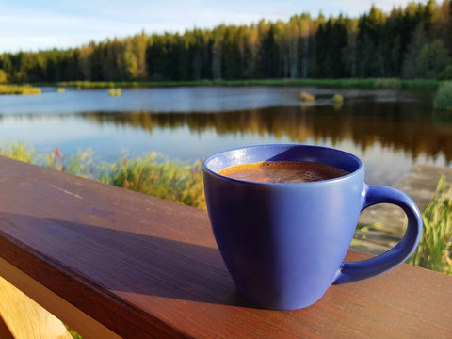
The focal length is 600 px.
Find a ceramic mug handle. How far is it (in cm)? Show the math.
Location: (395, 251)
Edges: (360, 280), (406, 194)
Apparent span = sqrt((406 - 360)^2 + (280 - 194)^2) = 98 px
Real span ≈ 5.5 cm
Depth = focal length * real span / apparent span = 600 * 5.5 / 98 = 33.7 cm
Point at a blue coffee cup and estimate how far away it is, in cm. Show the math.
Location: (297, 226)
Edges: (210, 217), (419, 237)
Apparent span = sqrt((419 - 210)^2 + (237 - 217)^2) = 210 px
Real span ≈ 11.6 cm
Depth = focal length * real span / apparent span = 600 * 11.6 / 210 = 33.1 cm
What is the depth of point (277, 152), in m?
0.39
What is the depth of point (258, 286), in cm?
34.2
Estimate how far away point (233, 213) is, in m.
0.33
